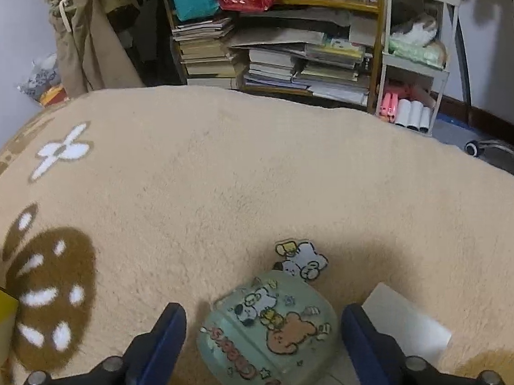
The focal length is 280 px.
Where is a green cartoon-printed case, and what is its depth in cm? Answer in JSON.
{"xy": [269, 337], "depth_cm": 10.2}
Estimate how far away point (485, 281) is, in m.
0.13
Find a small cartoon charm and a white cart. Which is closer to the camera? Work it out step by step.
Small cartoon charm: at (301, 259), depth: about 15.4 cm
White cart: at (414, 69), depth: about 57.6 cm
Compare the depths: 15.4 < 57.6
Closer to the camera: small cartoon charm
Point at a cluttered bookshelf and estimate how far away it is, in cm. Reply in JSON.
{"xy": [282, 47], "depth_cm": 73.1}
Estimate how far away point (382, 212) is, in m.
0.17
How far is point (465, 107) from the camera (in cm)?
80.3
